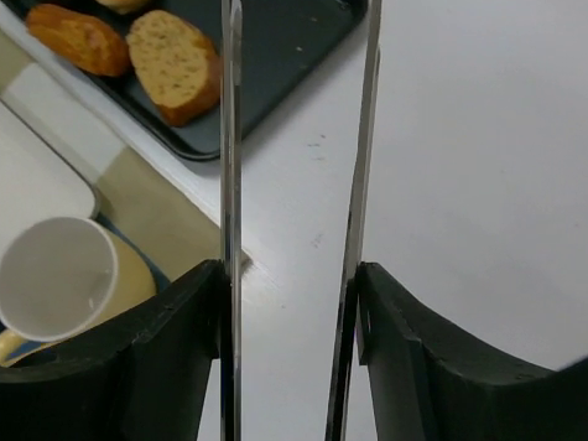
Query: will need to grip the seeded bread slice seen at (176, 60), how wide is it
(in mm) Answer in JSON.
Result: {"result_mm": 75}
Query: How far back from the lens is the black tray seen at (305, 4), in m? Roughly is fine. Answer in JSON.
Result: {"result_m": 0.48}
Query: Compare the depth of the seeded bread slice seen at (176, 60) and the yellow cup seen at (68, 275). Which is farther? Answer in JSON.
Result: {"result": "seeded bread slice"}
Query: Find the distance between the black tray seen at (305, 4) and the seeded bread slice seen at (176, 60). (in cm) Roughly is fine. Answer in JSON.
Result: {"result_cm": 14}
